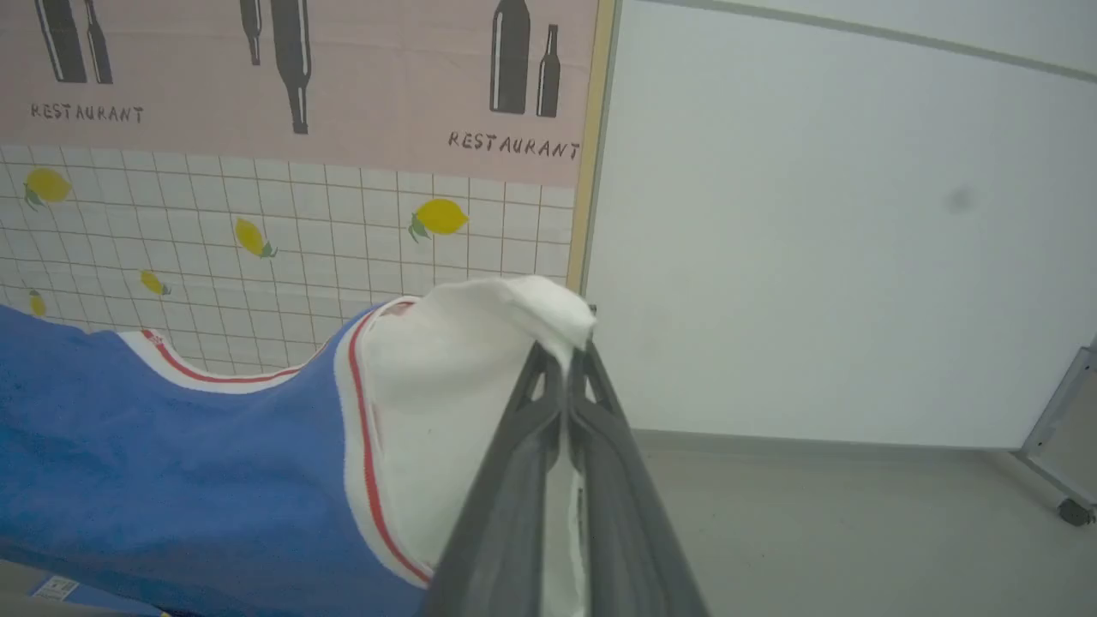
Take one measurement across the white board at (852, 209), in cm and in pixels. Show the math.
Actual span ≈ 72.6 cm
Edges: (826, 439), (872, 37)
Span in the image = √((872 − 826)² + (439 − 37)²) = 405 px
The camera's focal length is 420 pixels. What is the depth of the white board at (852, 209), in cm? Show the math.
Depth = focal length × actual span / span in the image = 420 × 72.6 / 405 = 75.3 cm
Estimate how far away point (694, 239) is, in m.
0.698
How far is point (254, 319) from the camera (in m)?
0.601
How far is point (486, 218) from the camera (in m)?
0.535
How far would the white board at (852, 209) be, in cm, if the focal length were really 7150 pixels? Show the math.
Depth = focal length × actual span / span in the image = 7150 × 72.6 / 405 = 1281.7 cm
